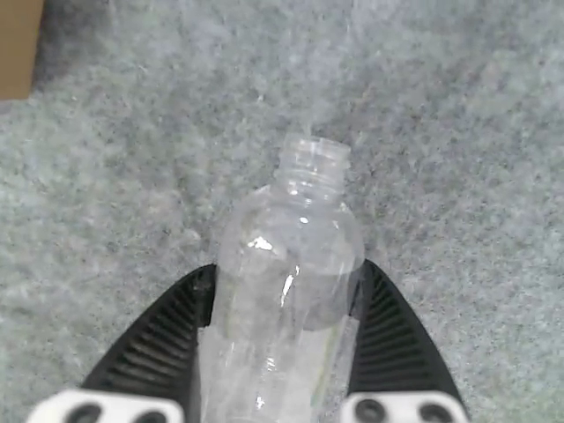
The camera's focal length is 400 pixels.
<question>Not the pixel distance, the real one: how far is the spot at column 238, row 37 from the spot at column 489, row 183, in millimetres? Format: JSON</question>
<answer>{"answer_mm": 112}</answer>
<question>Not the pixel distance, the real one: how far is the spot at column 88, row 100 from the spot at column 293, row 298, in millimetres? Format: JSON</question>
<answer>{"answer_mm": 97}</answer>
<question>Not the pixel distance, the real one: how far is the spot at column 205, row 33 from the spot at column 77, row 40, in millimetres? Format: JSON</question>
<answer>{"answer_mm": 42}</answer>
